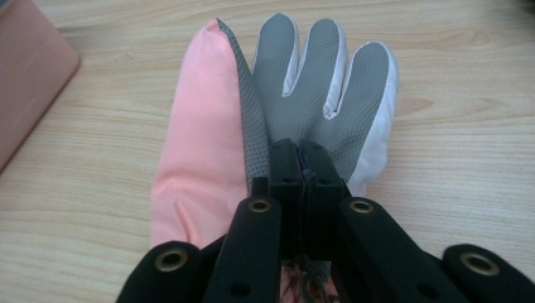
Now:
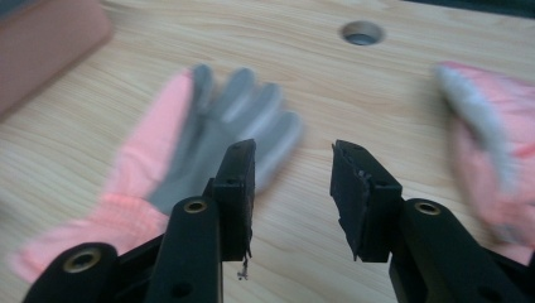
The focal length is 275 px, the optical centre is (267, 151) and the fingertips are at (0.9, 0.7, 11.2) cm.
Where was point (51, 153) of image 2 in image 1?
[59, 228]
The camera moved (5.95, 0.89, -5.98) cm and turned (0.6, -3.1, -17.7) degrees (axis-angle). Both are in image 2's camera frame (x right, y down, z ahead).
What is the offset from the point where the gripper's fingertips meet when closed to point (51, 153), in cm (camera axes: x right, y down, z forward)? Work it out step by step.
Same point in image 1: (59, 228)
Lens distortion: small, but there's too little parallax to triangulate reliably
Depth ≈ 25.0 cm
Right of the camera ≈ -19.8 cm
Down from the camera ≈ 0.2 cm
From the fingertips = (right, down, depth) − fingertips = (-19.8, 0.2, 25.0) − (0.9, 0.7, 11.2) = (-20.7, -0.5, 13.8) cm
Between the fingers? no
